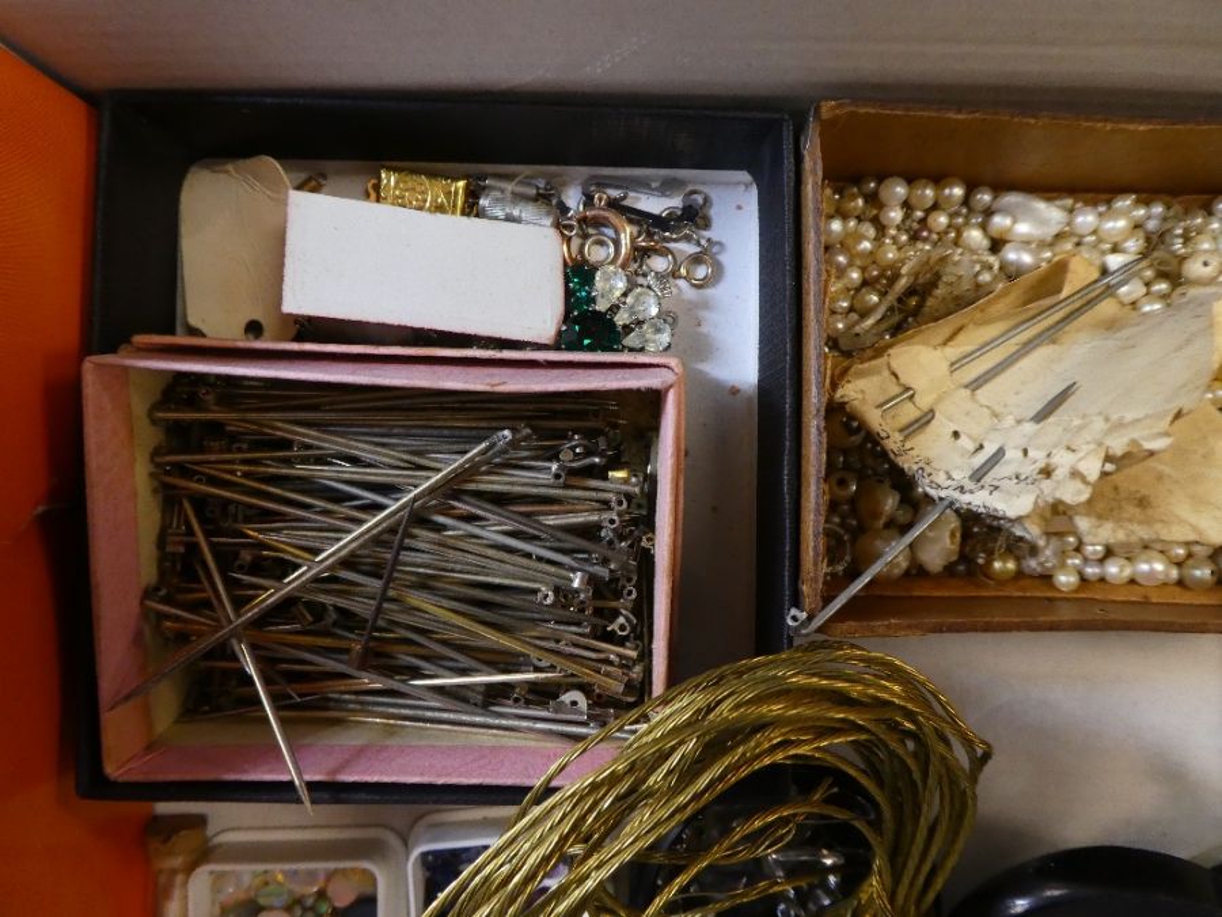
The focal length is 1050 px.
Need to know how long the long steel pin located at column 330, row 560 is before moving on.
~81 mm

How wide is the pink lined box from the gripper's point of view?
~96 mm

